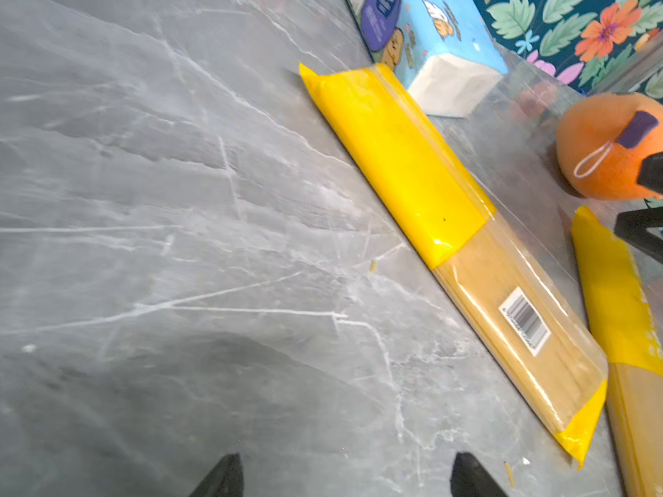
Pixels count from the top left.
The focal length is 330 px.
Input: Suppose the robot picks up the orange plush toy at (x=614, y=127), then the light-blue tissue pack at (x=425, y=32). Which way does its hand move between the picks, right or left?
Output: left
Input: Is the gripper's right side, from the camera's view, the side facing the light-blue tissue pack at (x=425, y=32)?
Output: yes
